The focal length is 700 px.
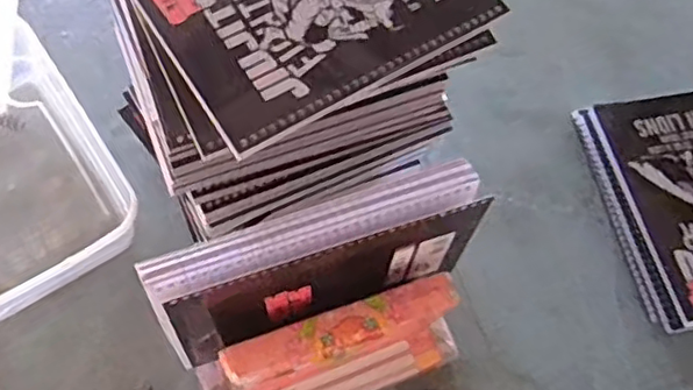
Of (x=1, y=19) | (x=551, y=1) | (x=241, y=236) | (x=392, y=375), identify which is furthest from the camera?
(x=551, y=1)

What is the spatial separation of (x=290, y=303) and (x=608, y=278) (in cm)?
29.2

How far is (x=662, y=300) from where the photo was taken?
57.2cm

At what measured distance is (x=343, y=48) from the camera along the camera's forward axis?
426 millimetres

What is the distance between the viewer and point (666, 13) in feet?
2.417

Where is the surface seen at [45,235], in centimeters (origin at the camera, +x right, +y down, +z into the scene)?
(-24.6, 3.3, 55.3)

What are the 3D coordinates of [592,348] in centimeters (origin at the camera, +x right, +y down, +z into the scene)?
(19.2, 12.1, 56.2)

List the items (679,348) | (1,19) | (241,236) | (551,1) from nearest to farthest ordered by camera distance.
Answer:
(241,236), (679,348), (1,19), (551,1)

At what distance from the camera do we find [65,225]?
1.835 ft

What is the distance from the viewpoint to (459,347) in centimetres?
54.6

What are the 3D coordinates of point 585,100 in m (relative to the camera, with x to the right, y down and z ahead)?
(0.220, -0.087, 0.668)

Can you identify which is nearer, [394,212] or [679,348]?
[394,212]

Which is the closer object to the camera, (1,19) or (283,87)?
(283,87)

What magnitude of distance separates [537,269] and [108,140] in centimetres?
37.8

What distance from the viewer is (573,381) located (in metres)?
0.549

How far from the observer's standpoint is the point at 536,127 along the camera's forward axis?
0.656 m

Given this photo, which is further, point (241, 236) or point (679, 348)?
point (679, 348)

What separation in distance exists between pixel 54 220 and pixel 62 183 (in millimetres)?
34

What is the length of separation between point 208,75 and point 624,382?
0.395 m

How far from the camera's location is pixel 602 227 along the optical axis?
607mm

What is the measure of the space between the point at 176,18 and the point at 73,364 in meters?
0.279

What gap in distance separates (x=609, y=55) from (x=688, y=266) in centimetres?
23.2

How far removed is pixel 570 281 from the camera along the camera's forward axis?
585mm
